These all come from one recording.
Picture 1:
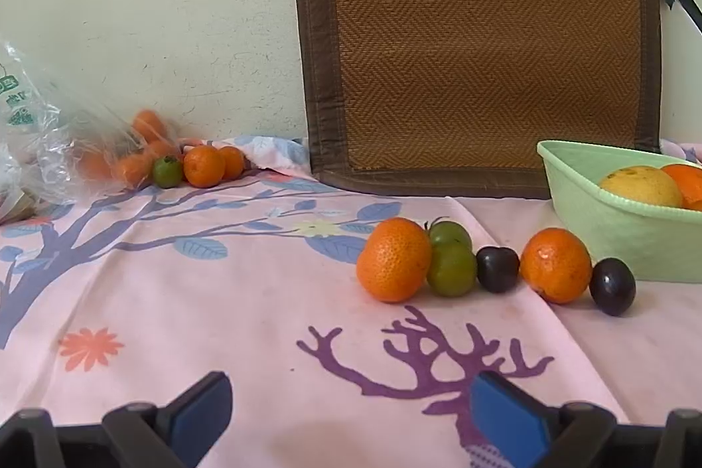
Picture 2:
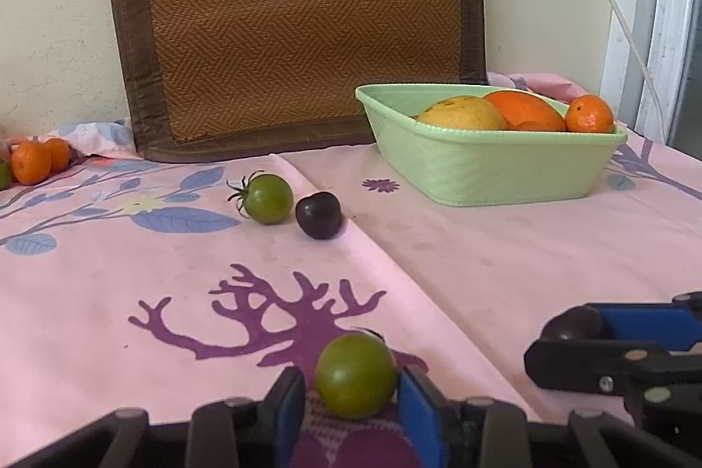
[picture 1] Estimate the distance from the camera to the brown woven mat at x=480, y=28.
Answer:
17.1 in
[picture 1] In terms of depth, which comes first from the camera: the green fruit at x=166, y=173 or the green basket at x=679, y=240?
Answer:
The green basket
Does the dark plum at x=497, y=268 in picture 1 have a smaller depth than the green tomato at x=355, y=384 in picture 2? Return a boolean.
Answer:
False
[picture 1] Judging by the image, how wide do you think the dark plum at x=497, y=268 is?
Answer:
0.9 in
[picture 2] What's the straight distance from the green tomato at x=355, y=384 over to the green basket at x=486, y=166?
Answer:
7.5 in
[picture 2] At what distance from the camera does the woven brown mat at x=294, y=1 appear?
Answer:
16.9 in
